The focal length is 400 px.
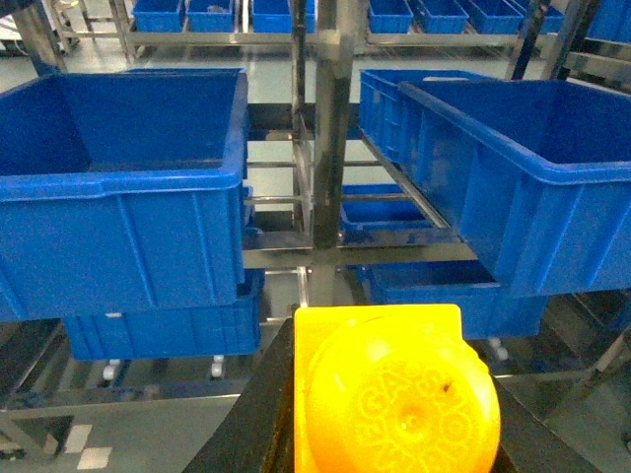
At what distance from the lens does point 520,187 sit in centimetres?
43.1

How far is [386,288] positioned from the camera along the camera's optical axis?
2.938ft

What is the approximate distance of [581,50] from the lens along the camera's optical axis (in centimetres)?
111.0

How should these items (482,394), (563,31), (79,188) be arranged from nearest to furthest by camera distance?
(482,394) → (79,188) → (563,31)

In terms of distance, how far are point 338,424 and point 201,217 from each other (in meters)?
0.351

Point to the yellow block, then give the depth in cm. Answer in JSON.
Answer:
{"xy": [394, 395], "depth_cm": 6.2}

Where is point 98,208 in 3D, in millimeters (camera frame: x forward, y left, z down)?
(363, 205, -35)

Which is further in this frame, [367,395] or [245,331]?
[245,331]

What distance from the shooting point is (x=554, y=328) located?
1056 millimetres

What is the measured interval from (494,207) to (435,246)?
0.428ft

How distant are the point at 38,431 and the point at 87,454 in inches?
5.25

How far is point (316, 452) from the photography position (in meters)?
0.065

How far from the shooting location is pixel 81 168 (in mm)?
761

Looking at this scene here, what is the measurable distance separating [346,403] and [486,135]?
0.483 meters

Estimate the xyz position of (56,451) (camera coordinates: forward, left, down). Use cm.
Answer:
(101.7, 68.0, 52.9)

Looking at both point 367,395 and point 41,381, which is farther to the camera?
point 41,381

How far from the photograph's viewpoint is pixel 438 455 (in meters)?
0.057

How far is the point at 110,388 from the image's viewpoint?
0.854 meters
